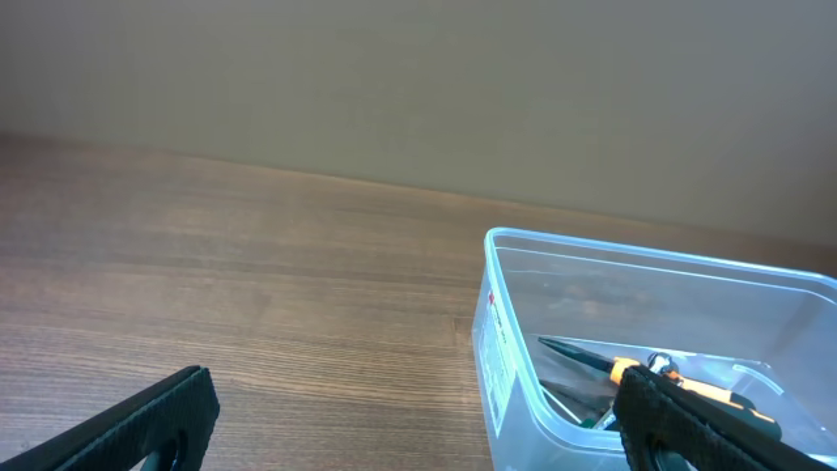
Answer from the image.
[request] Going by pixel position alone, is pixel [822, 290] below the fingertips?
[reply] No.
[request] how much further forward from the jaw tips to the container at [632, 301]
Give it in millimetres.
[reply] 232 mm.
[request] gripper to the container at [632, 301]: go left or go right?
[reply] Right.
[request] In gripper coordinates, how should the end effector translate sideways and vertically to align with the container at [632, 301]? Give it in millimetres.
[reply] 183 mm to the right and 138 mm down.
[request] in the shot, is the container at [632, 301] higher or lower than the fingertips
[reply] Higher.
